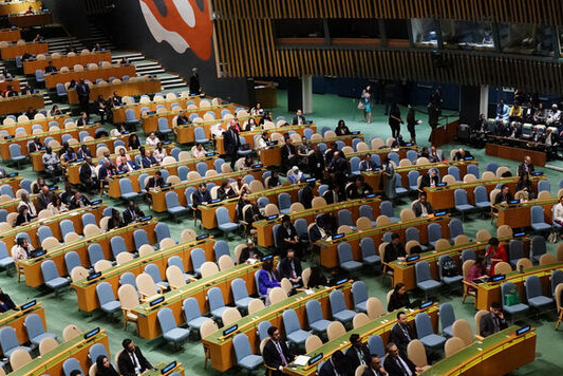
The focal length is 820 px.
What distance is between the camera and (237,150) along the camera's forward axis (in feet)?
66.9

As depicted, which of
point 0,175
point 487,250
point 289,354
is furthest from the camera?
point 0,175

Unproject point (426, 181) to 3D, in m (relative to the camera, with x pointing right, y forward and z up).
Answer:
(2.98, 16.96, 0.13)

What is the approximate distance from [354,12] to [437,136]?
4.38 meters

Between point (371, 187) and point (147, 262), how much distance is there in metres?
6.37

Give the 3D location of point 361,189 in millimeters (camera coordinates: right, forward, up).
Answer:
(1647, 16858, -41)

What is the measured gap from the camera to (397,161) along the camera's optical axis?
63.2 feet

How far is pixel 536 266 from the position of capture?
13.4m

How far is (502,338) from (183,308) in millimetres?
4576

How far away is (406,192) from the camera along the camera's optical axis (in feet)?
59.1

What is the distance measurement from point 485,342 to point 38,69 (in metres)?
19.1

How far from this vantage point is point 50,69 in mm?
25347

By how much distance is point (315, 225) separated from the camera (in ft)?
48.0

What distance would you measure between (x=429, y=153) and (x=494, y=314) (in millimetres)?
8085

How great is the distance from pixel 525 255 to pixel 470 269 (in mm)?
1367

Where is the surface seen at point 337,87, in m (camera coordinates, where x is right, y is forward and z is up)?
(2.04, 30.15, 3.67)

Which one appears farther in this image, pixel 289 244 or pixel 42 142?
pixel 42 142

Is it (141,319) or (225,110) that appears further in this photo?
(225,110)

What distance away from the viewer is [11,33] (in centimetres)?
2748

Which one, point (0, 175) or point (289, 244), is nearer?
point (289, 244)

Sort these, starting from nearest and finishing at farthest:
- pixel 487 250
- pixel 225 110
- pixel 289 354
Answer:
pixel 289 354 < pixel 487 250 < pixel 225 110

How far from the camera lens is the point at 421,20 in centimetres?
2070

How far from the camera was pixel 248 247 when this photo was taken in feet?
44.4
